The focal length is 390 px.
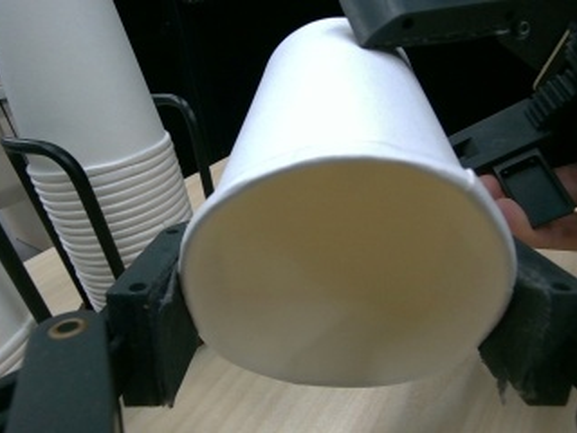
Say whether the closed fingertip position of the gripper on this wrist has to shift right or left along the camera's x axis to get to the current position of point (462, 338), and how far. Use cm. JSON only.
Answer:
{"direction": "right", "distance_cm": 2.2}

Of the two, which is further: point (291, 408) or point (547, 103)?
point (291, 408)

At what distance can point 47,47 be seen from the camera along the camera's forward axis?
16.9cm

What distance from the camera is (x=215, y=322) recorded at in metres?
0.079

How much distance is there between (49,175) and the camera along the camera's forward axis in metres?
0.186

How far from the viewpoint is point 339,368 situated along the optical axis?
85 millimetres

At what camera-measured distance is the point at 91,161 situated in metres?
0.186

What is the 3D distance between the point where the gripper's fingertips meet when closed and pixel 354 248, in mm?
47

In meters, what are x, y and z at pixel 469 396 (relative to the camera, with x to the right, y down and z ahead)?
(0.083, 0.082, 0.175)

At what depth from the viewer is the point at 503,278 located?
67mm

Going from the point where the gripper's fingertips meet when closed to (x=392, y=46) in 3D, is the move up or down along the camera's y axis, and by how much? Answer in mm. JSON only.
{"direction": "up", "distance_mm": 49}

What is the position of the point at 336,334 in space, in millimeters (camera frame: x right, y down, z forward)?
(10, 24, 80)

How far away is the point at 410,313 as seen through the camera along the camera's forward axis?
0.075 metres

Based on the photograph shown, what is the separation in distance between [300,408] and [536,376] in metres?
0.135

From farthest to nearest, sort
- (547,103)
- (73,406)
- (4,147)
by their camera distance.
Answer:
(4,147)
(547,103)
(73,406)

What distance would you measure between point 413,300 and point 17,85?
0.627 feet

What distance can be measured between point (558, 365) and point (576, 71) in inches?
4.44

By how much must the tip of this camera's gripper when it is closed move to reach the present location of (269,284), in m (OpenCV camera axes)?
(-0.016, 0.005, -0.041)

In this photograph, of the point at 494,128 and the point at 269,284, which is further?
the point at 494,128

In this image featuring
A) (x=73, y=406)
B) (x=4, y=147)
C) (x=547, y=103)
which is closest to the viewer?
(x=73, y=406)

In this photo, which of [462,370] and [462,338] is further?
[462,370]

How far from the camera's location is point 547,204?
0.456 ft

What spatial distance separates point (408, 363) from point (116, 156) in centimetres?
16.5

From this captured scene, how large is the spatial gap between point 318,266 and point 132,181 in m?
0.154

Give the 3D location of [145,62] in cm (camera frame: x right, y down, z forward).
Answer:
(-39.6, -42.7, 108.8)

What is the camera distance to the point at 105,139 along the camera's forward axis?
18.7cm

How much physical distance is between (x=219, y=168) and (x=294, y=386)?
1.098 feet
